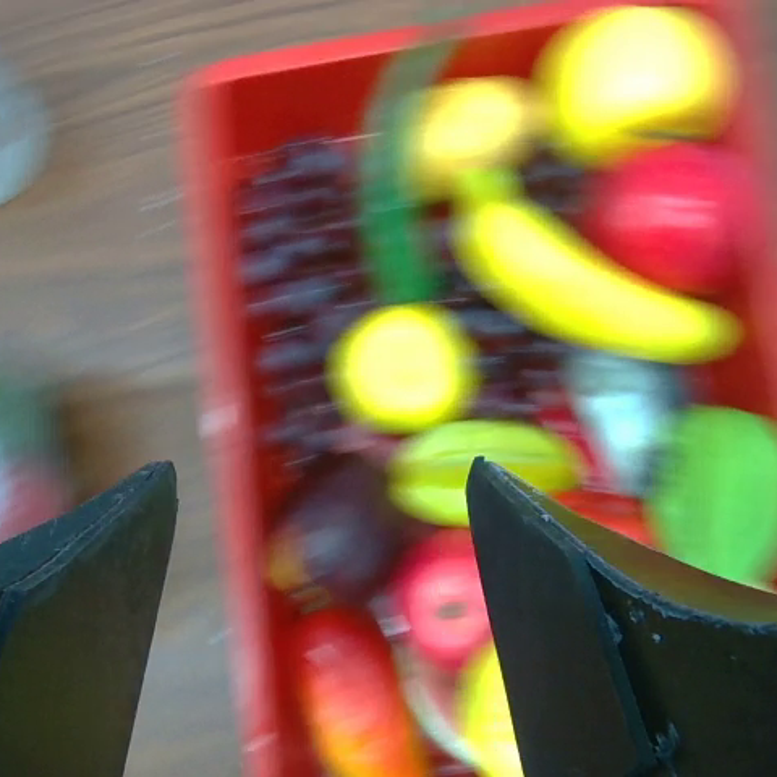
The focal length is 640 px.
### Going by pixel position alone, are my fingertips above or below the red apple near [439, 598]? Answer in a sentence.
In the camera image, the fingertips are above the red apple near [439, 598].

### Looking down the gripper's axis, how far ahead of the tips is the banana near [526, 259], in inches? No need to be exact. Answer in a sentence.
The forward distance from the fingertips along the approach axis to the banana near [526, 259] is 6 inches.

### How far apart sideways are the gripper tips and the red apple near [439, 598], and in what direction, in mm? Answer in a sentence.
The lateral move that lines the hand up with the red apple near [439, 598] is 58 millimeters right.

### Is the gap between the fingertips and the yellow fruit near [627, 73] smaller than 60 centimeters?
Yes.

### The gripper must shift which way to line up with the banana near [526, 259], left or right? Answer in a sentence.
To center on the banana near [526, 259], the arm must translate right.

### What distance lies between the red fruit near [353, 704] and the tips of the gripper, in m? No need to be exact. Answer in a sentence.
The Euclidean distance from the gripper fingertips to the red fruit near [353, 704] is 0.23 meters.

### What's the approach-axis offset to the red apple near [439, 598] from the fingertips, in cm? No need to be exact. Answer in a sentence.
The fingertips would draw level with the red apple near [439, 598] after a forward move of 4 centimeters.

